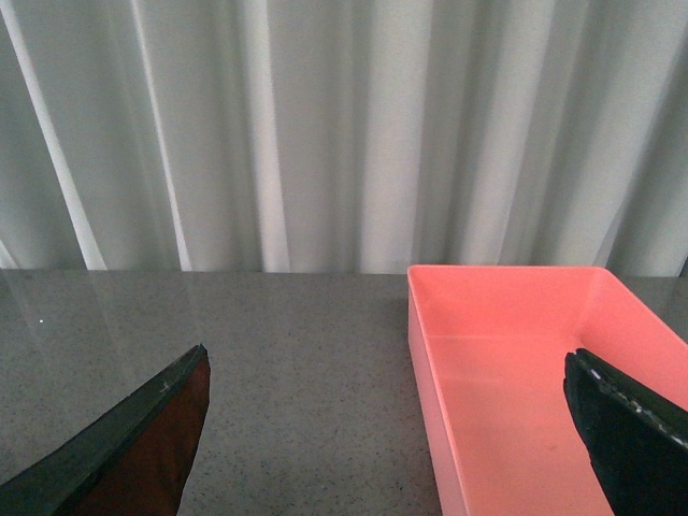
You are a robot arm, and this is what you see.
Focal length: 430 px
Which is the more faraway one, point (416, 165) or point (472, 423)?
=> Point (416, 165).
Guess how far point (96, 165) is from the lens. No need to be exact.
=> ~0.63 meters.
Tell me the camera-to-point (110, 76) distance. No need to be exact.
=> ~0.59 meters.
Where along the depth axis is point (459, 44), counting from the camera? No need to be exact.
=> ~0.56 meters.
